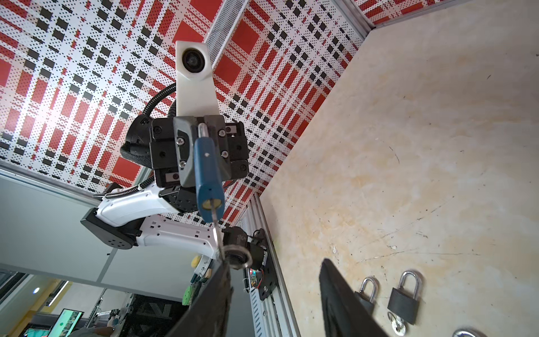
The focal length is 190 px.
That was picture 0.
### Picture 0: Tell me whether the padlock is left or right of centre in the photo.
Right.

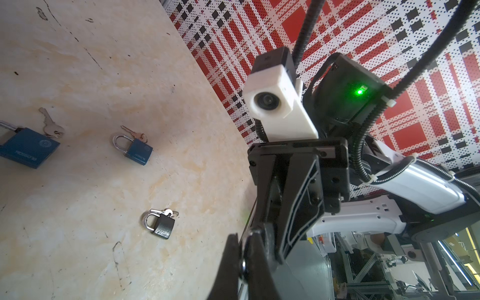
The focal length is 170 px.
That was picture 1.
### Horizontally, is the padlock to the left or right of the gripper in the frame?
Left.

